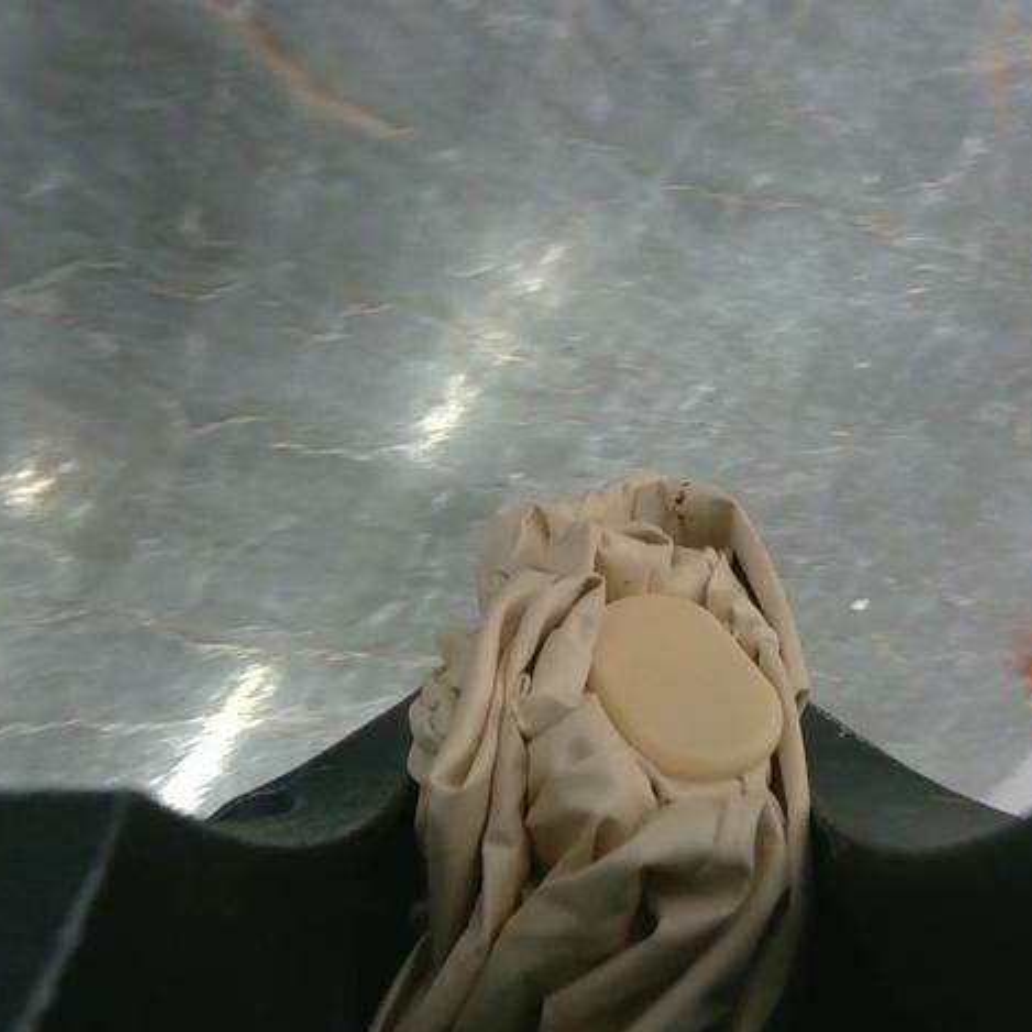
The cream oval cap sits 0.09 metres from the camera.
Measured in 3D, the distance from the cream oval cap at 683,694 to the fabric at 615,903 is 0.02 metres.
